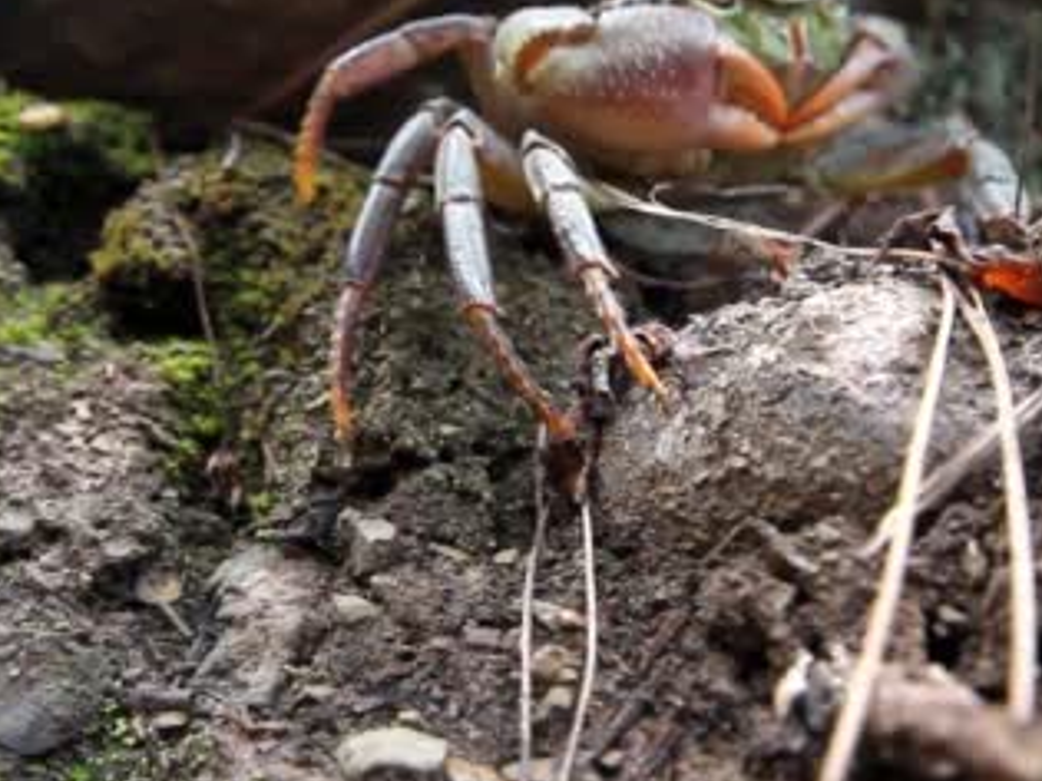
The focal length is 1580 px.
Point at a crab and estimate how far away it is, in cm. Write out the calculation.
Position in the image: (623, 120)
Edges: (299, 200), (908, 47)
Size in the image = √((908 − 299)² + (200 − 47)²) = 628 px
Actual size ≈ 8.2 cm
Distance from the camera = focal length × actual size ÷ size in the image = 1580 × 8.2 ÷ 628 = 20.6 cm
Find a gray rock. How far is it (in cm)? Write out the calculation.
Position in the image: (785, 415)
Edges: (600, 504), (964, 329)
Size in the image = √((964 − 600)² + (504 − 329)²) = 404 px
Actual size ≈ 3.7 cm
Distance from the camera = focal length × actual size ÷ size in the image = 1580 × 3.7 ÷ 404 = 14.5 cm
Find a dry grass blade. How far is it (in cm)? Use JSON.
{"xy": [990, 438], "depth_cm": 13.3}
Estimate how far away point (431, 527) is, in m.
0.16
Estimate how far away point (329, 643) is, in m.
0.15
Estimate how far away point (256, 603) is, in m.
0.16
